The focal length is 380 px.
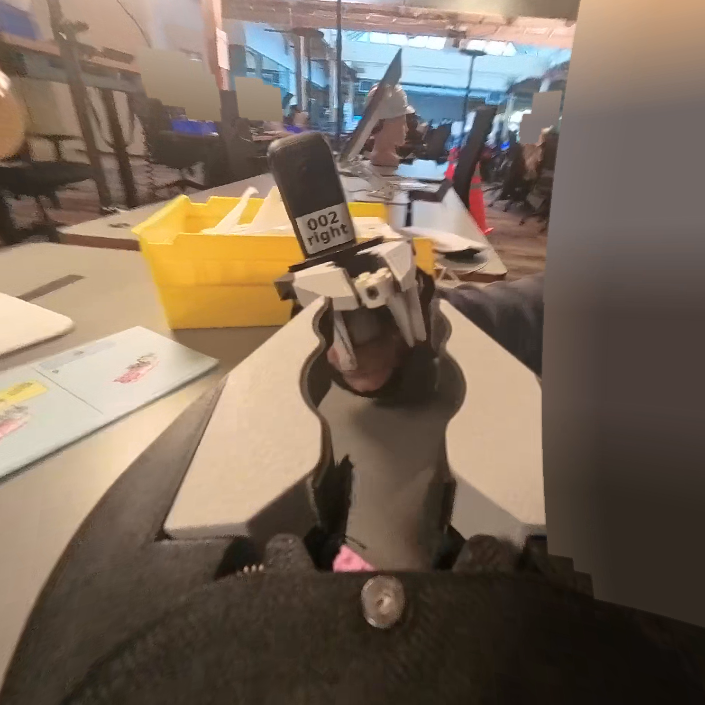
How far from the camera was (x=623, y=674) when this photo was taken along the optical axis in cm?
4.2

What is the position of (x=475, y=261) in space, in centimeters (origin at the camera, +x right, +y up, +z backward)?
(22.2, 16.1, -65.1)

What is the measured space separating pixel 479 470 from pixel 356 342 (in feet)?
0.622

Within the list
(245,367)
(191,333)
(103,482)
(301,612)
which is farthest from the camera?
(191,333)

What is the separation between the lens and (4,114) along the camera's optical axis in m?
0.393

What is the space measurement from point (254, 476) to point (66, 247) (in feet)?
2.412

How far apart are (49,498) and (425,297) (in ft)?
0.855

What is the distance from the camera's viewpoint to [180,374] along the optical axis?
0.343 m

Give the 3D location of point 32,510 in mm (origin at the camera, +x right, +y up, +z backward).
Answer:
(-172, -86, -230)

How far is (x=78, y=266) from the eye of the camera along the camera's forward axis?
0.574 m

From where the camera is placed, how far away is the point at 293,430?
0.270ft

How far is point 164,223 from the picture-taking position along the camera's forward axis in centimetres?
43.2

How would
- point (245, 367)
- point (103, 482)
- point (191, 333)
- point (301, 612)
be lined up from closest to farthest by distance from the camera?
point (301, 612) < point (245, 367) < point (103, 482) < point (191, 333)

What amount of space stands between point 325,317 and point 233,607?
8.7 centimetres

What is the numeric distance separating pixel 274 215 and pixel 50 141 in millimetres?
3150

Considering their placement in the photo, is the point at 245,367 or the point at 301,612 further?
the point at 245,367

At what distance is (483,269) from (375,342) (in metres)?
0.432

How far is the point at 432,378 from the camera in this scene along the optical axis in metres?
0.344

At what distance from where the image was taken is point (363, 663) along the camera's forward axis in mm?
46

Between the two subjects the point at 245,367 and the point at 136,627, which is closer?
the point at 136,627

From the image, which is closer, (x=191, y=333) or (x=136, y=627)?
(x=136, y=627)

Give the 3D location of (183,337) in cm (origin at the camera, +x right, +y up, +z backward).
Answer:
(-16.6, 1.5, -40.4)

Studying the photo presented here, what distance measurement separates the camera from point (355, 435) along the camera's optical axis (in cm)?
28.3
